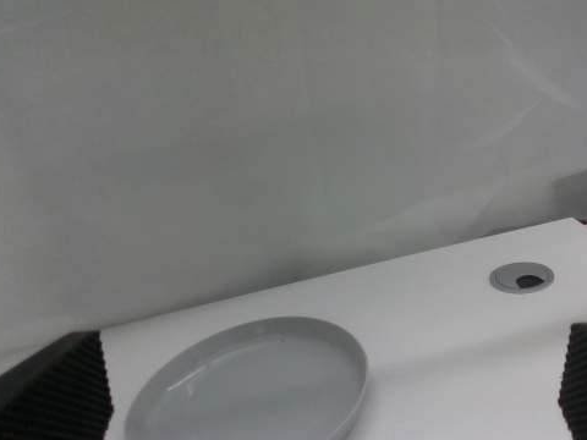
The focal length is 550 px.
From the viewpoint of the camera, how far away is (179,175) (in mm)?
580

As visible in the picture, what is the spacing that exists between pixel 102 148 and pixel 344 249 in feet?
0.919

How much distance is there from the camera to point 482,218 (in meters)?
0.647

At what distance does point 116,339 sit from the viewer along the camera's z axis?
60.1 centimetres

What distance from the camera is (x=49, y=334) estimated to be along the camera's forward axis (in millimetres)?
634

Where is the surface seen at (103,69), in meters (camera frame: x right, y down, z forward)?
(-0.181, -0.144, 0.540)

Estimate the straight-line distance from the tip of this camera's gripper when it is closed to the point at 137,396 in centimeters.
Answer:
37.3

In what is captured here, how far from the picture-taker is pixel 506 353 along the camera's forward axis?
0.419m

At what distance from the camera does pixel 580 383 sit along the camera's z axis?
109 millimetres

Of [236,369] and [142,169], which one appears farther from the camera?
[142,169]

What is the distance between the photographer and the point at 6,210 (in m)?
0.585

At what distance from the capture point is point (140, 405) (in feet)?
1.461

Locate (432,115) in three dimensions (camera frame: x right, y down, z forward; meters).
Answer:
(0.151, -0.114, 0.595)

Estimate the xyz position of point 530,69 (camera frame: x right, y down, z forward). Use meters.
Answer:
(0.259, -0.166, 0.599)

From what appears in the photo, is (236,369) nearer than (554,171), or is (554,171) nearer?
(236,369)

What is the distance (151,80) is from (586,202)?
521 mm

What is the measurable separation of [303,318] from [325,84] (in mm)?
238

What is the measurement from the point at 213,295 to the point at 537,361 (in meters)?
0.355

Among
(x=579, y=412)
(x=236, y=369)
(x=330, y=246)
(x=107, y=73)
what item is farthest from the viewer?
(x=330, y=246)

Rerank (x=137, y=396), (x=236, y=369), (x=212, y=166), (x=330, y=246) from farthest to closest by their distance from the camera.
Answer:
1. (x=330, y=246)
2. (x=212, y=166)
3. (x=236, y=369)
4. (x=137, y=396)

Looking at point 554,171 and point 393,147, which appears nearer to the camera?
point 393,147

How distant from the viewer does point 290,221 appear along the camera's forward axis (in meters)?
0.613

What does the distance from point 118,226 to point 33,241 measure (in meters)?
0.089

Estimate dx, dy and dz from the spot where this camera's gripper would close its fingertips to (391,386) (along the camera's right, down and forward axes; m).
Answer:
(0.062, 0.094, 0.294)

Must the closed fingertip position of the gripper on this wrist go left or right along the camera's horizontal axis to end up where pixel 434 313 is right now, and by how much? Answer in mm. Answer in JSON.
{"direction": "right", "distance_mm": 116}

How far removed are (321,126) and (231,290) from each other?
8.30 inches

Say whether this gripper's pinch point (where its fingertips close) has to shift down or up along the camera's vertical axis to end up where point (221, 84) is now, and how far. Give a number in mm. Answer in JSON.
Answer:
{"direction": "up", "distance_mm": 166}
